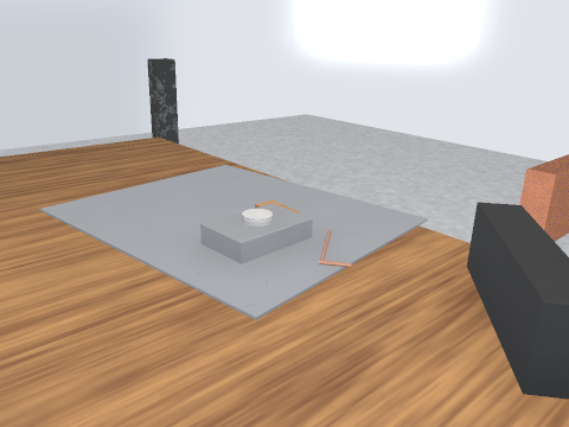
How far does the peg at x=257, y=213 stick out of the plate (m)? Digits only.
0.007
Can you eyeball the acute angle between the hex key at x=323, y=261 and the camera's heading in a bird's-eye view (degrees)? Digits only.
10
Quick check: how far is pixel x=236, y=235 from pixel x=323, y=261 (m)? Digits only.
0.080
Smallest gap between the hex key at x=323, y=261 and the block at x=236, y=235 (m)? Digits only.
0.014
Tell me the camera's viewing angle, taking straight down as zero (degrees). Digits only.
70
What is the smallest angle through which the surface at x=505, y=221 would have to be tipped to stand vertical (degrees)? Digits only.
90
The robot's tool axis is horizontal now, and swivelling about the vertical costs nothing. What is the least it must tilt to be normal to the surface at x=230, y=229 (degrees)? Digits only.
89
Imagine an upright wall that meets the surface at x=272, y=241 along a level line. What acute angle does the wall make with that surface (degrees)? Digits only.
0
